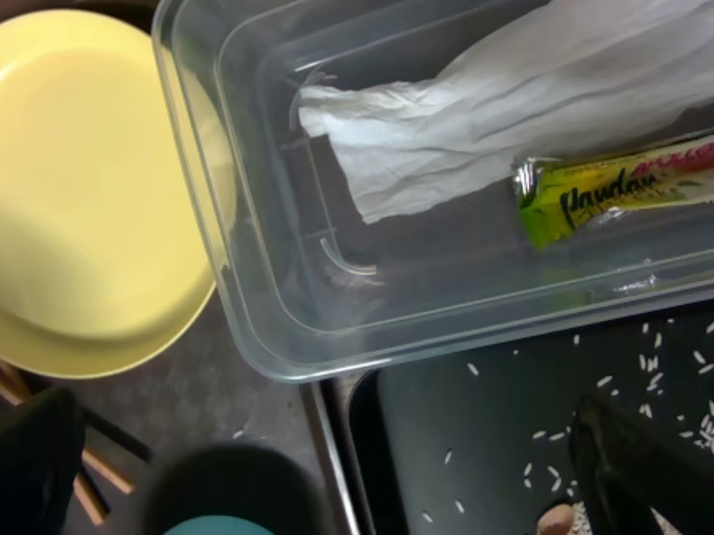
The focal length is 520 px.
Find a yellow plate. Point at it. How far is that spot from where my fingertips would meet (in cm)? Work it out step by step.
Where the fingertips would meet: at (319, 435), depth ≈ 9.5 cm
Yellow plate: at (52, 220), depth ≈ 28.4 cm
Forward = object depth − fingertip depth = 28.4 − 9.5 = 18.9 cm
Right of the fingertips ≈ -14.6 cm
Down from the fingertips ≈ -4.7 cm
Total distance = √(forward² + right² + down²) = √(18.9² + (-14.6)² + (-4.7)²) = 24.3 cm
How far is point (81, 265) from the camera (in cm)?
28.4
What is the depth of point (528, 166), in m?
0.227
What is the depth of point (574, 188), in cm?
21.7
